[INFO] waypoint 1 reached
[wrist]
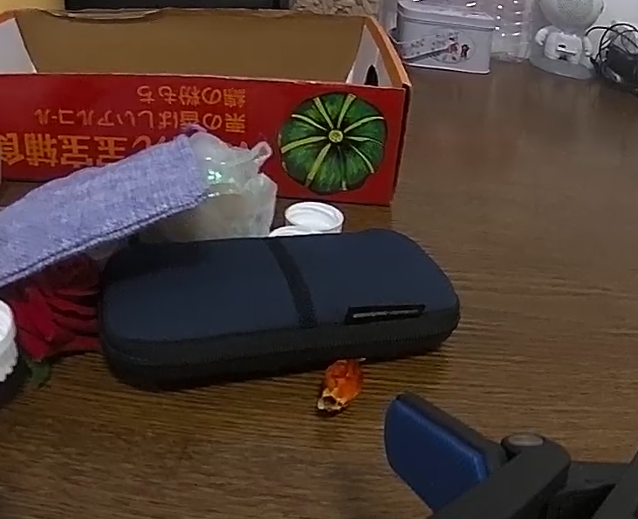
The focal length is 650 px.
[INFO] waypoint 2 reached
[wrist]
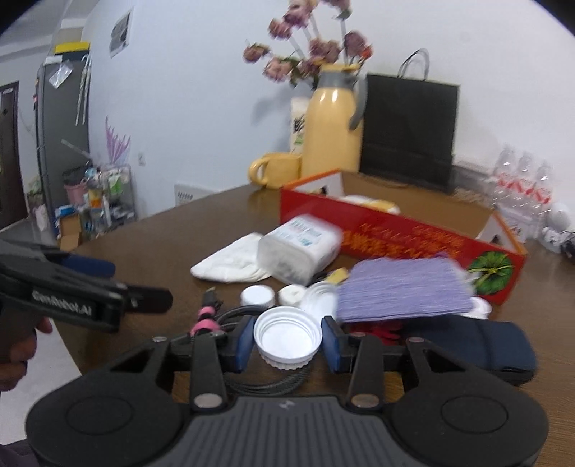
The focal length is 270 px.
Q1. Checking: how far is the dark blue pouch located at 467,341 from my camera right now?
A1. 163 mm.

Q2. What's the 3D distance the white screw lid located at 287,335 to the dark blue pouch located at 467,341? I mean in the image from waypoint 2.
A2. 142 mm.

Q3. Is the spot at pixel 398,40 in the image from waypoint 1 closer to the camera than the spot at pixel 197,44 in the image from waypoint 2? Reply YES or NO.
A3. YES.

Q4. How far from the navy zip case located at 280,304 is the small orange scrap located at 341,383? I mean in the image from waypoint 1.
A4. 36 mm.

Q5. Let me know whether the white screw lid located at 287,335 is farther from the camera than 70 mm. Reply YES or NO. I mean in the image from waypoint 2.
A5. YES.

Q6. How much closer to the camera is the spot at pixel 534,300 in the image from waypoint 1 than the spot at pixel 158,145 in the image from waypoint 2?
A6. 958 mm.

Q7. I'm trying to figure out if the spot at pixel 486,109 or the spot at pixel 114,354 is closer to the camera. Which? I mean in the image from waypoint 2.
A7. The spot at pixel 114,354.

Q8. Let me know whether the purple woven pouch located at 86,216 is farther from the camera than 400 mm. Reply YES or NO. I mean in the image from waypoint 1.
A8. NO.

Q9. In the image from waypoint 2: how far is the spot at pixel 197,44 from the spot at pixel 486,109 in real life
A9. 1175 mm.

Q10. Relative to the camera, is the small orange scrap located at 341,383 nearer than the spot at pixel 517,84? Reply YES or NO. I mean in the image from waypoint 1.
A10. YES.

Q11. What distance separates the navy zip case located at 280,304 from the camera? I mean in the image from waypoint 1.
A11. 233 mm.

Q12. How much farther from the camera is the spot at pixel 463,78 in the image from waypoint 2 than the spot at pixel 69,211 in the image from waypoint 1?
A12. 260 mm.

